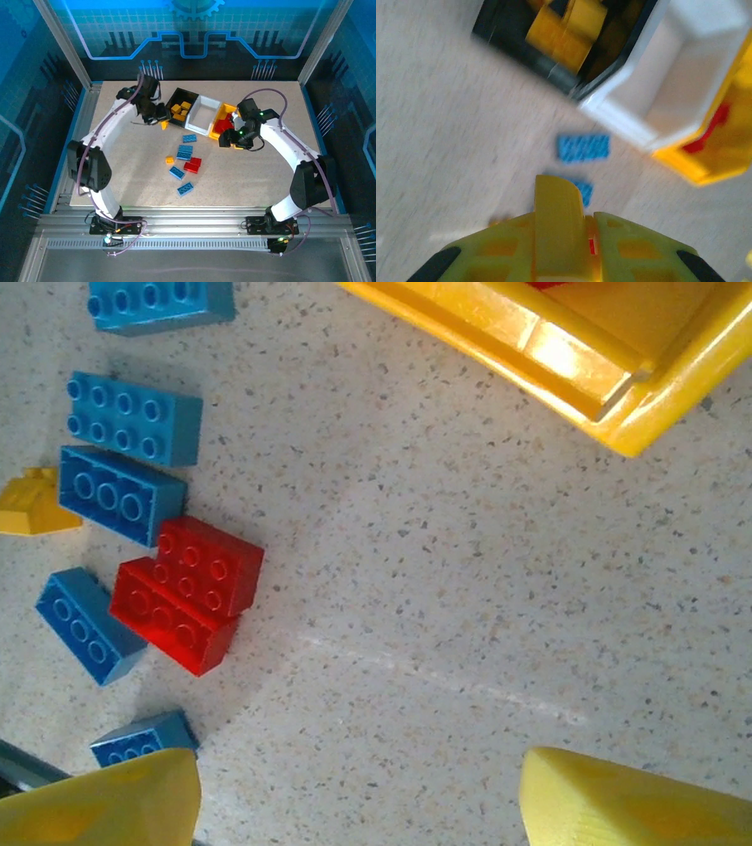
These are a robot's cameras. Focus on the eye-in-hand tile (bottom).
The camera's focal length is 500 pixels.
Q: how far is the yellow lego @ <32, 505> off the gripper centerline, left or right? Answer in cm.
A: Looks like 17.0 centimetres left.
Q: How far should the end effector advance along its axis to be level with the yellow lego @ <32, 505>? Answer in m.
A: 0.182 metres along the approach axis.
